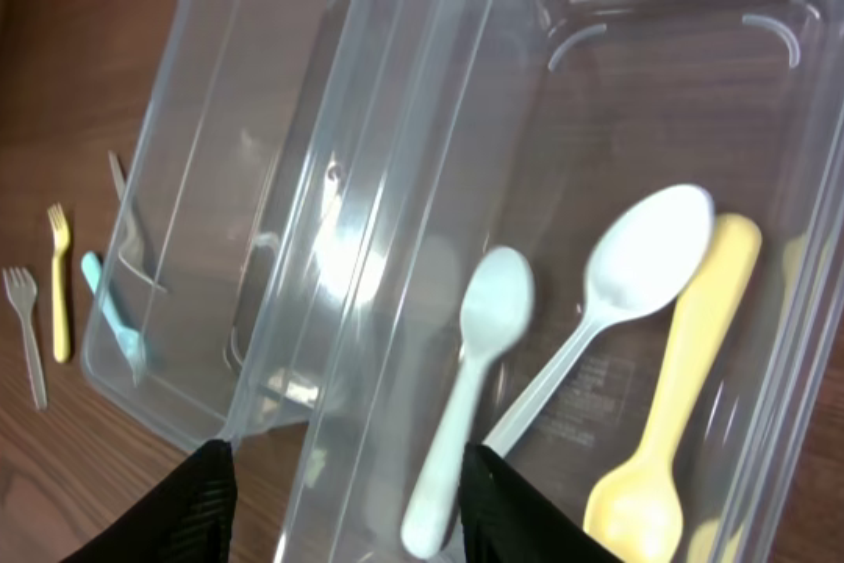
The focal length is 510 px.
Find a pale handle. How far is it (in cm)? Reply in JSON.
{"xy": [711, 296], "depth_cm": 19.9}
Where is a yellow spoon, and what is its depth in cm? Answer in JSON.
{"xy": [635, 507], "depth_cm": 19.9}
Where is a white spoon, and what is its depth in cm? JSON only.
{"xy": [496, 313], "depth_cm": 25.1}
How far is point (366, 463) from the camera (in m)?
0.28
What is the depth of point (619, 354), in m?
0.22
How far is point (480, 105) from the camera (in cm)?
28.0
